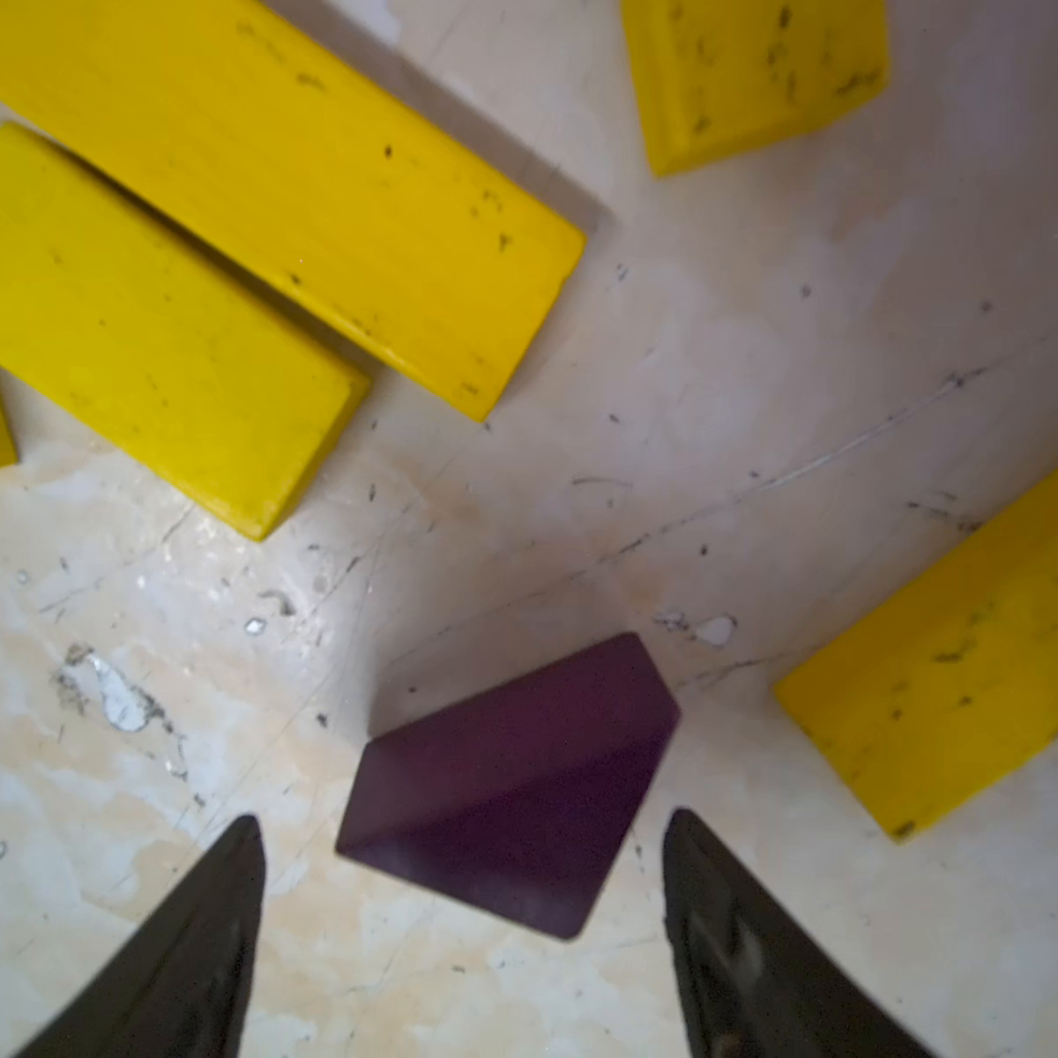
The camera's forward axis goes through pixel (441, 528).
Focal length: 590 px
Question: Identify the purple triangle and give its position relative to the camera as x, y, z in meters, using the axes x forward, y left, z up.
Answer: (0.091, -0.008, -0.038)

